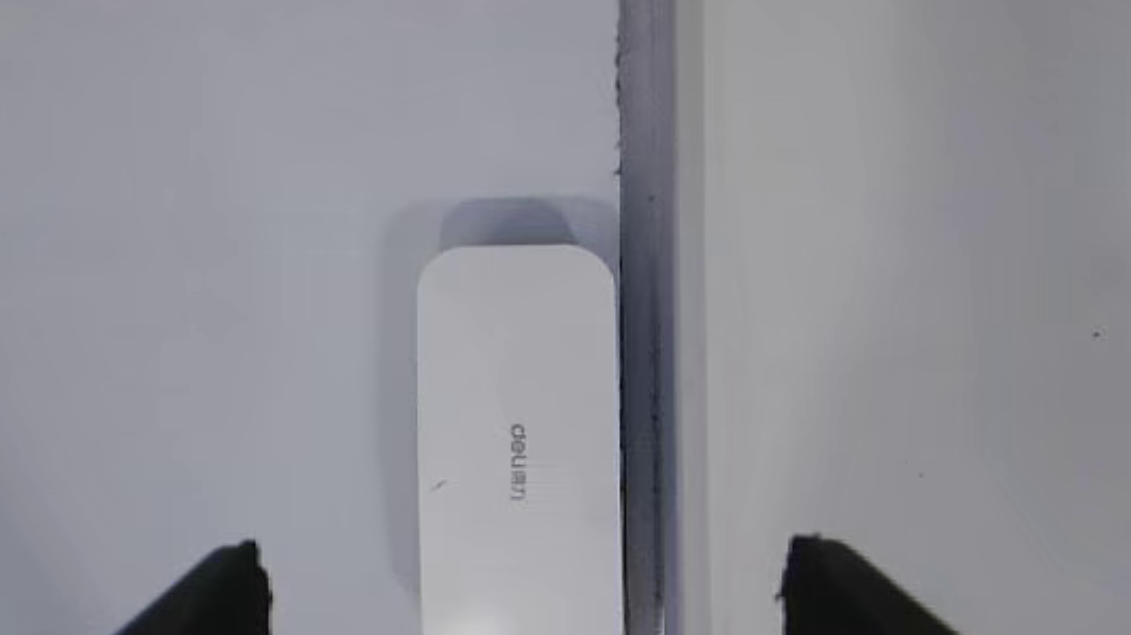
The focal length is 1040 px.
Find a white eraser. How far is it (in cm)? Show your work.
Location: (520, 516)
Edges: (420, 462), (618, 459)
Size in the image = √((618 - 420)² + (462 - 459)²) = 198 px
True size ≈ 6.0 cm
Distance = focal length × true size / size in the image = 1040 × 6.0 / 198 = 31.5 cm
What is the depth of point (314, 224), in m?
0.35
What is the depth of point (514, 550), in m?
0.32
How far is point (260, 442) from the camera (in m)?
0.35
